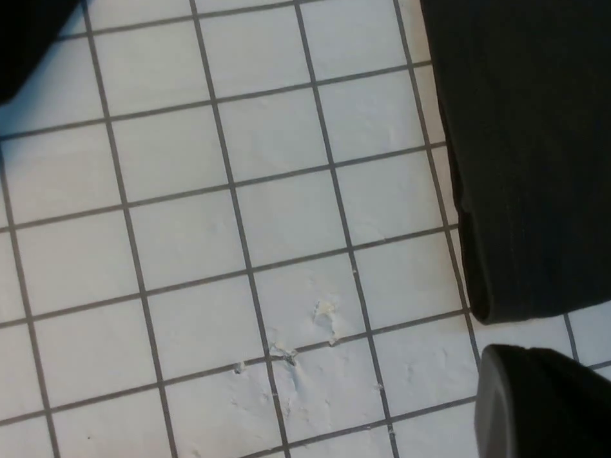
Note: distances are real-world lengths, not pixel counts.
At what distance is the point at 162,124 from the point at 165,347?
0.100 meters

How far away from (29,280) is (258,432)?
0.119 m

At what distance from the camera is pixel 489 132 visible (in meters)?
0.273

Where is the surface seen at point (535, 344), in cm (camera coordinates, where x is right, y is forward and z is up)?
(10.8, 27.4, -5.5)

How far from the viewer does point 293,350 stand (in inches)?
10.27

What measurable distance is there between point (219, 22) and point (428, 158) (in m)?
0.116

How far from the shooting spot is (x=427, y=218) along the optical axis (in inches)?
10.76

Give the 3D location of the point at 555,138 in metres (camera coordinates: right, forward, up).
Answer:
(0.118, 0.276, 0.043)

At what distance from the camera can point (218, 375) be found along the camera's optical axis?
25.6 cm

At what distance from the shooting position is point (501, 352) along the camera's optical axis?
96 millimetres

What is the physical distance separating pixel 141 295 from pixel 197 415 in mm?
58

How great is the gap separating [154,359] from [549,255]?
18.2 cm

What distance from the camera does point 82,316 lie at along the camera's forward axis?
0.252 meters

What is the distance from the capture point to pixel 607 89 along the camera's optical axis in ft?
0.925

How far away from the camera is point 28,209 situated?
253 millimetres

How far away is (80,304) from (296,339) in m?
0.095

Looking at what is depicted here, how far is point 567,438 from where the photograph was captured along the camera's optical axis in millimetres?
77

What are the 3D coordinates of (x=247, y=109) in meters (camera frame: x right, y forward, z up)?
(-0.026, 0.268, 0.055)
